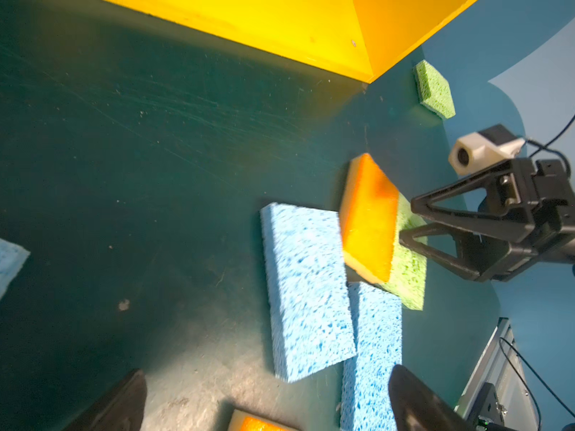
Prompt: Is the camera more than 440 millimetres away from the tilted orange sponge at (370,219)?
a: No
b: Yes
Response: a

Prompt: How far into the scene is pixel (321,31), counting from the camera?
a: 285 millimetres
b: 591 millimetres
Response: a

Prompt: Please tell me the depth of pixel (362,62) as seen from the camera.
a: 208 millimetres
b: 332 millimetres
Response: b

